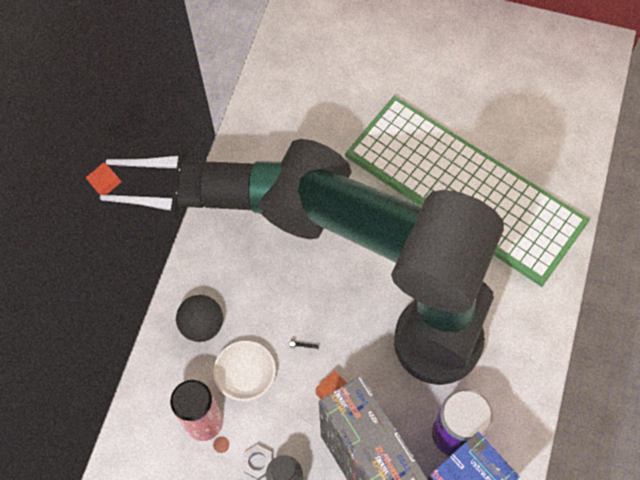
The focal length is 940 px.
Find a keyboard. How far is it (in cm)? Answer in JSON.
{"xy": [461, 166], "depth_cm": 143.2}
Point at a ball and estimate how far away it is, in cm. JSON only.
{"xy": [199, 318], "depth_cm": 129.2}
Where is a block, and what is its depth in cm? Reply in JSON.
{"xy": [103, 179], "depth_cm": 133.9}
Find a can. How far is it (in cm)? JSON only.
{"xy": [461, 420], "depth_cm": 117.4}
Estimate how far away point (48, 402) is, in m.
1.735
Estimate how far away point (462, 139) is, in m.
1.454
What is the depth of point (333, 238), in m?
1.406
